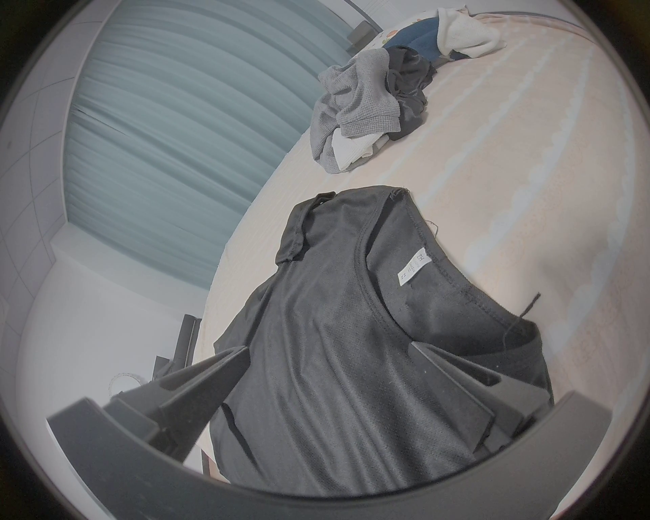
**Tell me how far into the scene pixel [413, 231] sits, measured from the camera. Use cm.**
14.5 centimetres

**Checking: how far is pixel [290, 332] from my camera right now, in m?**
0.211 metres

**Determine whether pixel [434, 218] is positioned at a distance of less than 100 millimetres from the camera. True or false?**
False

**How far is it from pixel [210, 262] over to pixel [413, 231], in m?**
2.424 metres

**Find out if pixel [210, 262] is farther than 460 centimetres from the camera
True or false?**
False

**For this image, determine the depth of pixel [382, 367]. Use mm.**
116 millimetres

